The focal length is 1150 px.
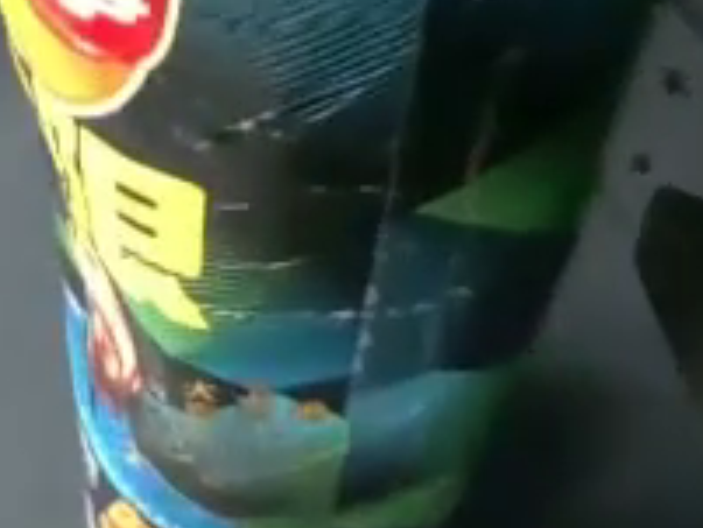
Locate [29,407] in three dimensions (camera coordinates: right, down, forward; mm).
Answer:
(-71, 32, 244)

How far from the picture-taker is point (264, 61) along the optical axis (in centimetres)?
8.6

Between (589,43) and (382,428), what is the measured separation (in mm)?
55

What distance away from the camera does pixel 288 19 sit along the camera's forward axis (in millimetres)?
83

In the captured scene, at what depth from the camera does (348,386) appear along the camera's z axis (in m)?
0.125

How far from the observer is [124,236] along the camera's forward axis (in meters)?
0.109

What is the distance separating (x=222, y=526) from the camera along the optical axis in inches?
6.13

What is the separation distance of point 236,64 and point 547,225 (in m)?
0.042

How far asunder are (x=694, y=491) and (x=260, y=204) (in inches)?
6.78

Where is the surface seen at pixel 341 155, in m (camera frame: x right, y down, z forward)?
(-0.001, -0.009, 0.095)

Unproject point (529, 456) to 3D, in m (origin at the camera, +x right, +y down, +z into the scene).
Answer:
(0.036, 0.040, 0.250)

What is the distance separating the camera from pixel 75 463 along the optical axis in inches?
9.38

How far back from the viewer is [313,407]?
12.8 centimetres

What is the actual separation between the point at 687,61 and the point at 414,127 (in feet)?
0.577

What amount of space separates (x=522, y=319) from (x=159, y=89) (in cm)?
5.6

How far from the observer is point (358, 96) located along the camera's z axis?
0.090 metres

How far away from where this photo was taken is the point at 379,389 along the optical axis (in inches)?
5.00
